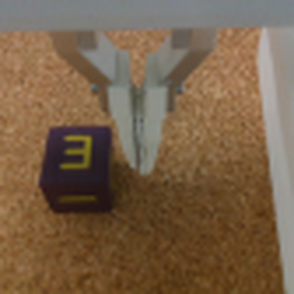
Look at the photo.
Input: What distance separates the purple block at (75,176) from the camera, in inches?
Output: About 7.2 in
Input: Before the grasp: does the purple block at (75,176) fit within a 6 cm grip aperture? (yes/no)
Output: Yes
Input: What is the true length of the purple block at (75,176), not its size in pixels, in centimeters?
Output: About 4.5 cm
